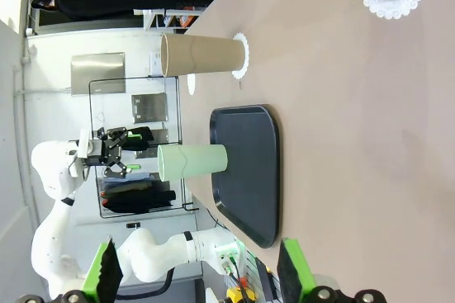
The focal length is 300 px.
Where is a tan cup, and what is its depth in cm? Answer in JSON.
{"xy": [186, 54], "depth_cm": 52.9}
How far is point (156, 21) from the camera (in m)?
3.41
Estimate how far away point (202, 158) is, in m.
0.69
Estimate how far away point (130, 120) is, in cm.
419.5
